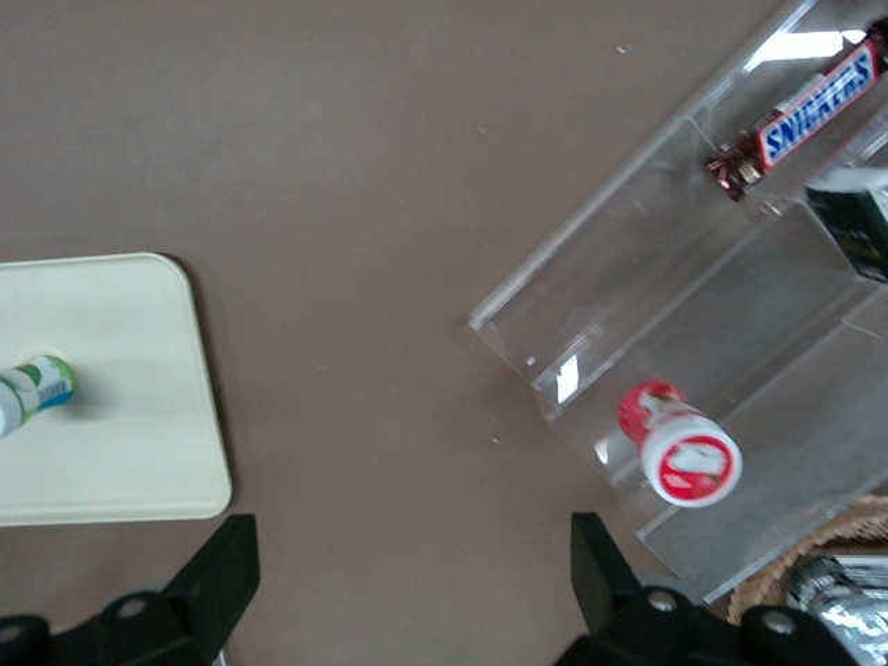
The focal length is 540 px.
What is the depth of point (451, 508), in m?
0.530
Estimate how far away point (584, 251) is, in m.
0.456
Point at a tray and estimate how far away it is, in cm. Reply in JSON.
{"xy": [132, 430], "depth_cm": 52.0}
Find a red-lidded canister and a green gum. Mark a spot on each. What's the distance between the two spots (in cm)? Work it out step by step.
Red-lidded canister: pixel (686, 453), depth ≈ 31.7 cm
Green gum: pixel (35, 389), depth ≈ 46.6 cm
Difference across the image ≈ 50.7 cm
Depth difference = 46.6 - 31.7 = 14.9 cm
Distance = sqrt(difference across the image^2 + depth difference^2) = sqrt(50.7^2 + 14.9^2) = 52.8 cm
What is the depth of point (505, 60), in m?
0.419
